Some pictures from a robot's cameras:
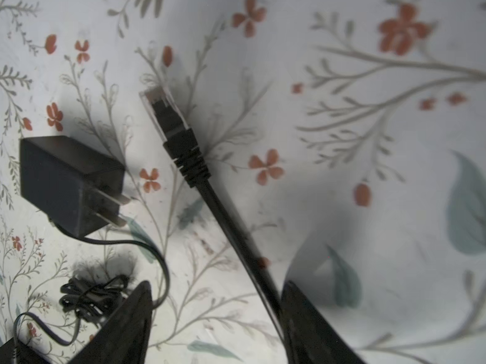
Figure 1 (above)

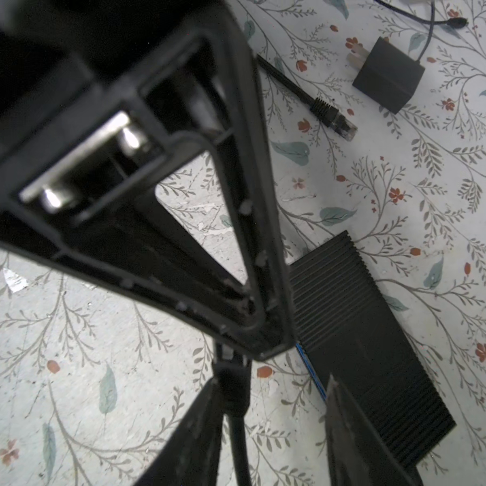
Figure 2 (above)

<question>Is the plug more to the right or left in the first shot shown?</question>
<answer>left</answer>
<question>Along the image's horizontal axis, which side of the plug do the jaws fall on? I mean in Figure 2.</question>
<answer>left</answer>
